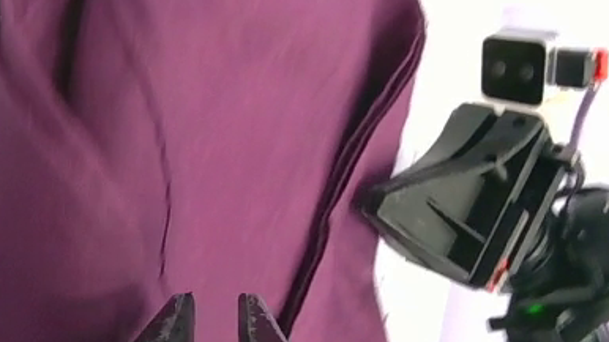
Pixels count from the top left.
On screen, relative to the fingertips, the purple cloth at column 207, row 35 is higher.
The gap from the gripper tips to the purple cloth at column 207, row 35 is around 8 centimetres.
